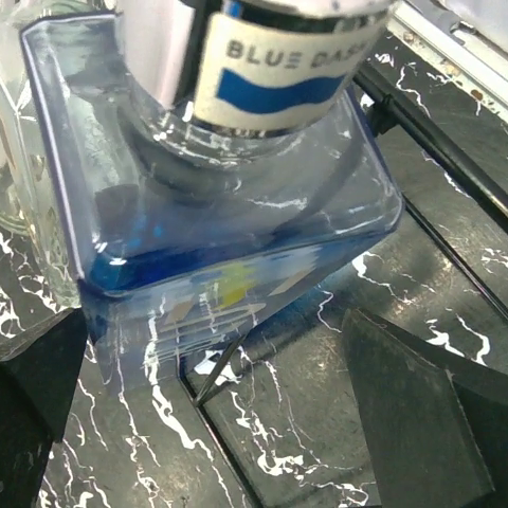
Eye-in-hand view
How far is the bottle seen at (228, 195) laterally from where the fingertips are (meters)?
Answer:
Right 0.009 m
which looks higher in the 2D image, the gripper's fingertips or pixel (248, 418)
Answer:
The gripper's fingertips
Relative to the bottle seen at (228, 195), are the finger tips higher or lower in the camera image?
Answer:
Lower
